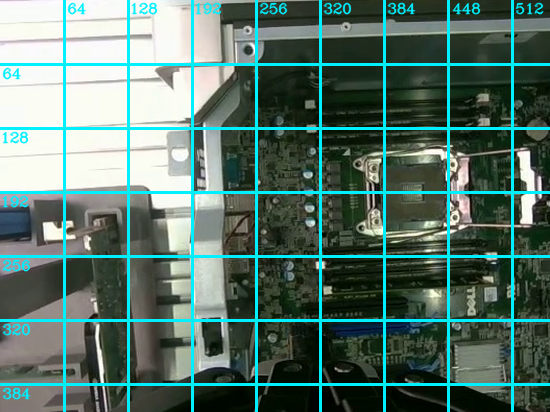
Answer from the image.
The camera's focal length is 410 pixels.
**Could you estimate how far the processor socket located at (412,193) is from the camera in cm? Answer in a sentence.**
The z-distance from the camera to the processor socket located at (412,193) is 35.4 cm.

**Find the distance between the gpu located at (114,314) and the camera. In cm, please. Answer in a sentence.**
From the look of it, the gpu located at (114,314) is 31.9 cm from the camera.

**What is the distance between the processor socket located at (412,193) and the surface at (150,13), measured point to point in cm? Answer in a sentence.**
The processor socket located at (412,193) and the surface at (150,13) sit about 28.3 cm from each other.

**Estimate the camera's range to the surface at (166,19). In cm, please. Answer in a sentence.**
The range from the camera to the surface at (166,19) is 20.7 cm.

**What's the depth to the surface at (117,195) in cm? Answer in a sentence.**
From where the picture was taken, the surface at (117,195) is about 37.3 cm away.

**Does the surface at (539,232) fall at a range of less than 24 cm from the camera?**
No

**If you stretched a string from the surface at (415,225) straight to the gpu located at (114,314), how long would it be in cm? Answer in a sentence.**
The vector from the surface at (415,225) to the gpu located at (114,314) has a length of 25.8 cm.

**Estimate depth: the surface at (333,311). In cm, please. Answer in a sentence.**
Looking through the camera, the surface at (333,311) is about 35.6 cm away.

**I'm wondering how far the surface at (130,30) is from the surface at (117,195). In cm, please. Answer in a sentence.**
distance from the surface at (117,195) to the surface at (130,30) is roughly 14.8 cm

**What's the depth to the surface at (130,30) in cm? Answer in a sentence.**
The camera sees the surface at (130,30) at a depth of 37.3 cm.

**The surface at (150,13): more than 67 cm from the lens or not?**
No

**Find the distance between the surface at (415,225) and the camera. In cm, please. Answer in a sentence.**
The range from the camera to the surface at (415,225) is 35.5 cm.

